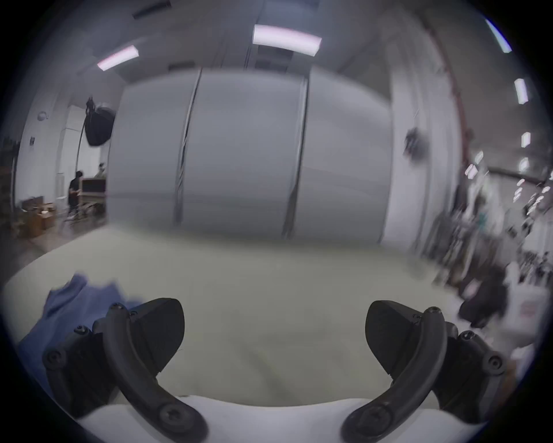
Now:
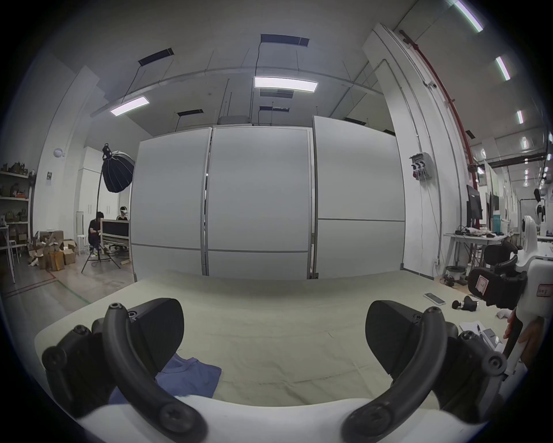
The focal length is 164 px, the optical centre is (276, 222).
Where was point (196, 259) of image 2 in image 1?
[170, 207]
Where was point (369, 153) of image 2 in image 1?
[362, 119]
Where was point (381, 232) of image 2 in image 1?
[365, 198]
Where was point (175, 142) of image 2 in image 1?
[160, 88]
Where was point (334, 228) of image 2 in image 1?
[317, 189]
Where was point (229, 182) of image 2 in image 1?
[212, 128]
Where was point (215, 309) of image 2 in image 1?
[179, 251]
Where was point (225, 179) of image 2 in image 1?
[207, 125]
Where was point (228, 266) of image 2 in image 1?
[203, 216]
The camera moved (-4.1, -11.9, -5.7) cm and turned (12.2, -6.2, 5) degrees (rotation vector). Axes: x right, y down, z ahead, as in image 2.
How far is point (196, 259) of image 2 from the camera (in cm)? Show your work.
Same point in image 1: (170, 207)
Lens distortion: too large to triangulate
Depth by eye ≈ 142.1 cm
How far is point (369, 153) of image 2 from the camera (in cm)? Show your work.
Same point in image 1: (362, 119)
Lens distortion: too large to triangulate
Depth by eye ≈ 154.9 cm
